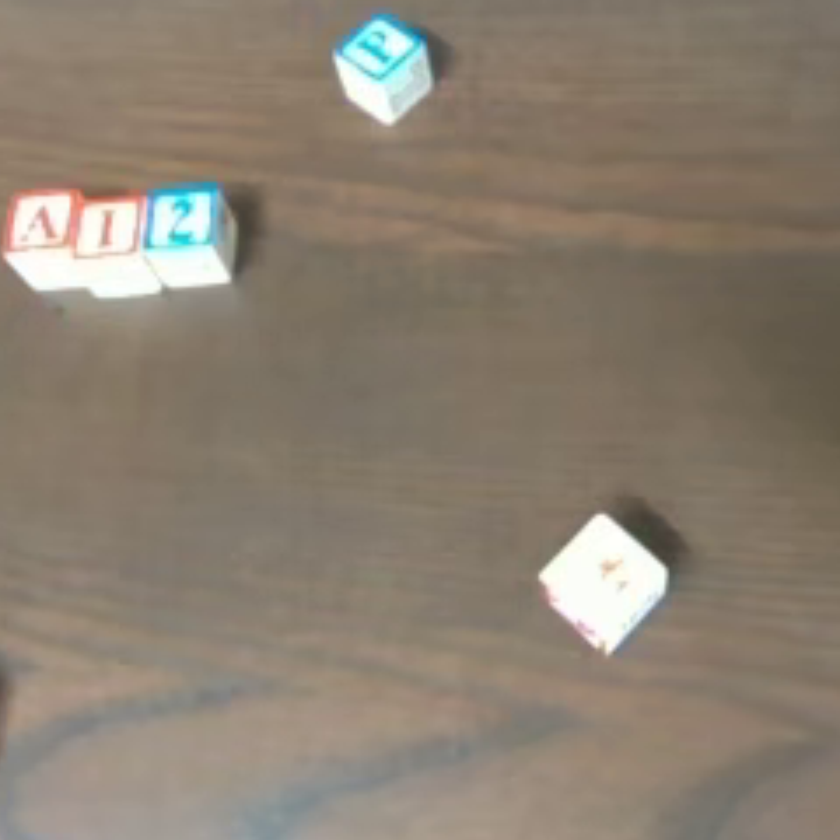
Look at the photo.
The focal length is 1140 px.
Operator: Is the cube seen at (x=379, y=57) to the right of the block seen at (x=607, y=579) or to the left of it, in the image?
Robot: Left
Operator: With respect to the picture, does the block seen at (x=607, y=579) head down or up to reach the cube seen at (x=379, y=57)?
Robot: Up
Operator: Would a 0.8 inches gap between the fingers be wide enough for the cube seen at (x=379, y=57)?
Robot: No
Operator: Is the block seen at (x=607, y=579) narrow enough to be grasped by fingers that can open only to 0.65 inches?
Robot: No
